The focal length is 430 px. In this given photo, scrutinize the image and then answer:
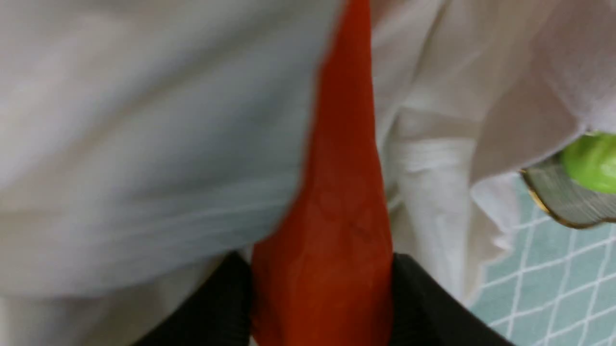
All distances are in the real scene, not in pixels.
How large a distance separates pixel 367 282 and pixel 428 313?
1.7cm

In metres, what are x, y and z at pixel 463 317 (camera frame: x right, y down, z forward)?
(0.029, 0.027, 0.084)

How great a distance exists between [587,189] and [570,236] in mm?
71

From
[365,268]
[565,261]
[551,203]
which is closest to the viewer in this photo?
[365,268]

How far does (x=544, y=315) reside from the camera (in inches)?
13.08

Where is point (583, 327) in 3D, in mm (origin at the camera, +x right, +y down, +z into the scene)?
(231, 126, 368)

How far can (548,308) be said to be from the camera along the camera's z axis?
1.086ft

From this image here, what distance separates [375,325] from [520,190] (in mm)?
204

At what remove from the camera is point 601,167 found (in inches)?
9.33

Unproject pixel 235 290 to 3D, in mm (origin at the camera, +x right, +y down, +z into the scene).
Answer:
(-16, 25, 96)

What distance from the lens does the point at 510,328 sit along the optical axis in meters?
0.32

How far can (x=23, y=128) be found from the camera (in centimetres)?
12.5

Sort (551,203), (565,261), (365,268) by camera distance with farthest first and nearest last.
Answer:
(565,261)
(551,203)
(365,268)

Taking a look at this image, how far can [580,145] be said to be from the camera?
243 millimetres

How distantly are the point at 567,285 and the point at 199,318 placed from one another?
332mm

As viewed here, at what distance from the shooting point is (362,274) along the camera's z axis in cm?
10.0

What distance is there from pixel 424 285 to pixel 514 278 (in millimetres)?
235

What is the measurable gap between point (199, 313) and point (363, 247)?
3.9 centimetres

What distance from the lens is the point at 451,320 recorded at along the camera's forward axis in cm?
8.3

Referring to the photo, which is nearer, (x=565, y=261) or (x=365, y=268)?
(x=365, y=268)

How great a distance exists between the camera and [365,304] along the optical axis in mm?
98
